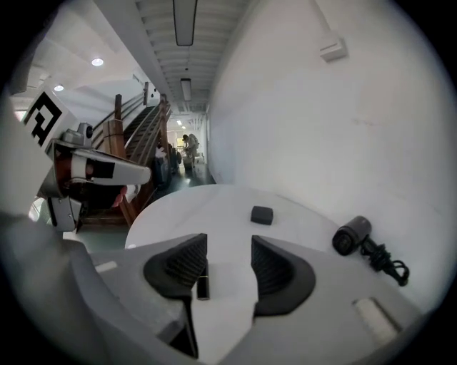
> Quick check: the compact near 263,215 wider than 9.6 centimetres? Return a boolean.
False
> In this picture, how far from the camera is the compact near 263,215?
Approx. 30.7 centimetres.
